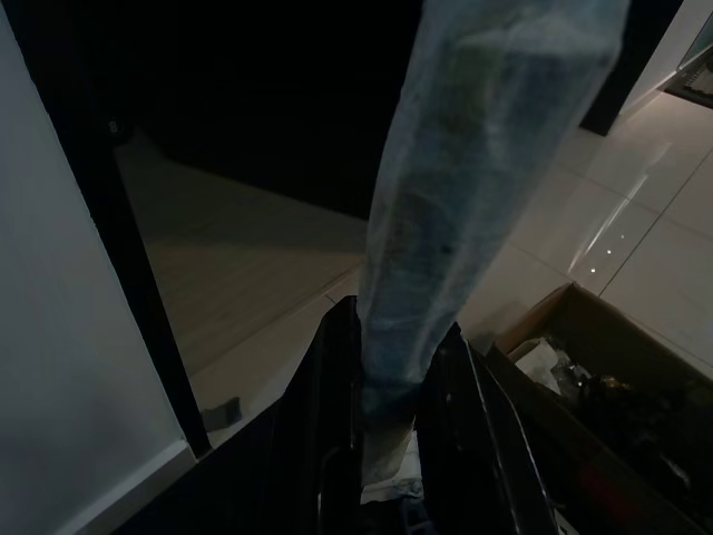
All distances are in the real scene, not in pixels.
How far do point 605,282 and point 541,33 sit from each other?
1232mm

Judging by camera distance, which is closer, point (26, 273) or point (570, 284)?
point (26, 273)

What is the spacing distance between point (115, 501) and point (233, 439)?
0.201 metres

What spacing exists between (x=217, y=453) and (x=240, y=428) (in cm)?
5.6

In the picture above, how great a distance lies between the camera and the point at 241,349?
883mm

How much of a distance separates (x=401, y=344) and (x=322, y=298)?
918 millimetres

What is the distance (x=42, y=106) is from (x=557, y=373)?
2.935 feet

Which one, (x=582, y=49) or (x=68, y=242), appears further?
(x=68, y=242)

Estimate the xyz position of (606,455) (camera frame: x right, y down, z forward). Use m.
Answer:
(0.394, 0.283, 0.667)

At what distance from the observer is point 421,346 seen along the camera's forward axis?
0.070m

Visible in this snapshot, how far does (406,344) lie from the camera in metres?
0.069

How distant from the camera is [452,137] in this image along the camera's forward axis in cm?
7.8

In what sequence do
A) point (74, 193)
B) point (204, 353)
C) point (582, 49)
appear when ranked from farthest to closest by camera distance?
1. point (204, 353)
2. point (74, 193)
3. point (582, 49)

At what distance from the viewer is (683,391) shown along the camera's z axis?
0.734 m

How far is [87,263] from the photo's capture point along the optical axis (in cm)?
44.6

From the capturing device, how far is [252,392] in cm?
83.8

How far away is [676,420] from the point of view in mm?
741

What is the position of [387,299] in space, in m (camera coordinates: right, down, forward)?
(0.005, 0.004, 0.065)

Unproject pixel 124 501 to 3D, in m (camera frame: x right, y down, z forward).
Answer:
(-0.362, 0.367, 0.698)

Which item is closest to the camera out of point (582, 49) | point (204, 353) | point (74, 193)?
point (582, 49)

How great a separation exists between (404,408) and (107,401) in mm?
616

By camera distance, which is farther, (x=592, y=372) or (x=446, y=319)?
(x=592, y=372)

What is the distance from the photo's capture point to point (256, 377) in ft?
2.801
